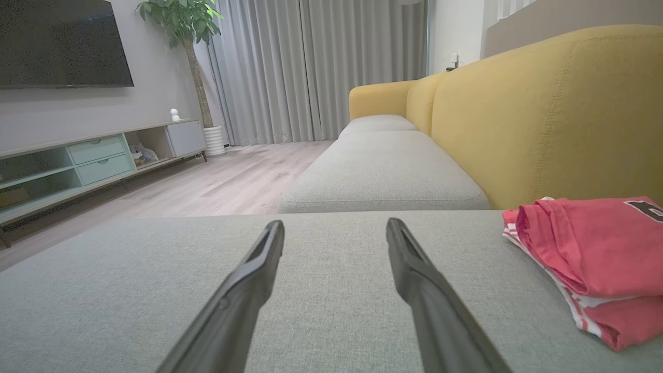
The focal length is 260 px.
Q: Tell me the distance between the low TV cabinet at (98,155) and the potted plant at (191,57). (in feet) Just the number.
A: 5.8
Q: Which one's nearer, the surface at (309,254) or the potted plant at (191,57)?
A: surface at (309,254)
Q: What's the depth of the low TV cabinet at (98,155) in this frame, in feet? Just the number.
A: 5.9
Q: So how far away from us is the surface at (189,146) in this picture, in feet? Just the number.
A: 8.9
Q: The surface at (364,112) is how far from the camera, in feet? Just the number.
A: 9.0
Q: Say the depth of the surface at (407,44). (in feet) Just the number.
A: 10.2
